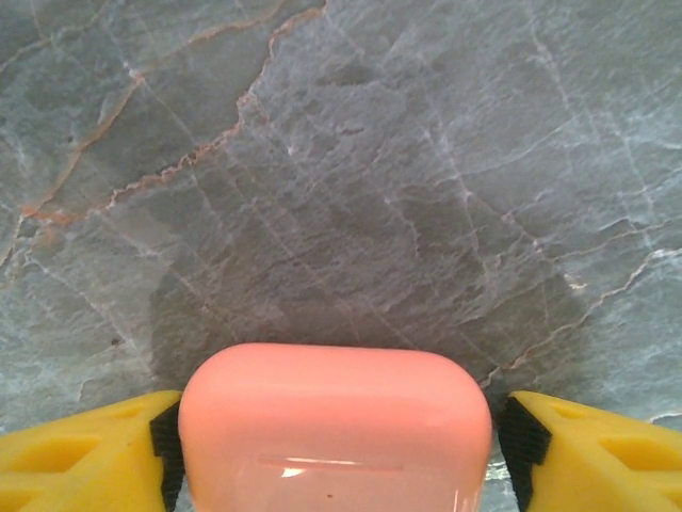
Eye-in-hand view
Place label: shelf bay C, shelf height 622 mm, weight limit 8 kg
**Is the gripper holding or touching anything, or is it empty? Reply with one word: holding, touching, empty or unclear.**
Holding

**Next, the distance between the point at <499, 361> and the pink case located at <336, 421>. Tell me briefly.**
roughly 3.9 centimeters

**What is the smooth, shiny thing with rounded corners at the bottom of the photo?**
It looks like a glossy pink case or container with rounded corners.

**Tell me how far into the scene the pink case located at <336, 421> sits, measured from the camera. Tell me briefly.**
Maybe 7.1 centimeters.

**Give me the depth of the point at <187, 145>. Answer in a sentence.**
It's roughly 7.9 centimeters from the lens.

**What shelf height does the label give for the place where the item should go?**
622 mm

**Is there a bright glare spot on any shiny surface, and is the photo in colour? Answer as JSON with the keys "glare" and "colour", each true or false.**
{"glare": true, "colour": true}

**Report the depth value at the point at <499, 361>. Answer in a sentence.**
It's roughly 8.9 centimeters from the lens.

